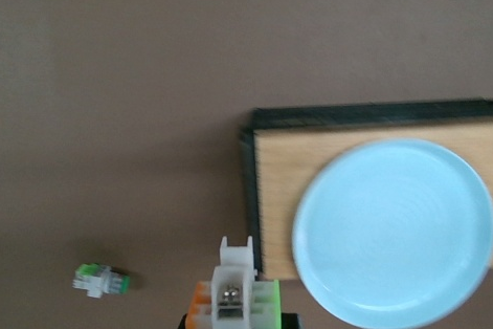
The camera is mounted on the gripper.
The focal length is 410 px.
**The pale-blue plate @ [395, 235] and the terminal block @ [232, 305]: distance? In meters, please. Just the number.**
0.295

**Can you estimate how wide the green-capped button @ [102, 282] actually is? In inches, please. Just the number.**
1.7

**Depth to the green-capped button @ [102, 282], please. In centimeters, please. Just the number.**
53.1

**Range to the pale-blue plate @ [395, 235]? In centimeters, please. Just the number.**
38.7

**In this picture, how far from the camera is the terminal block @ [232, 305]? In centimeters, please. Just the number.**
12.4

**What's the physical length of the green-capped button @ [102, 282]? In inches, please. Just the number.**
2.7

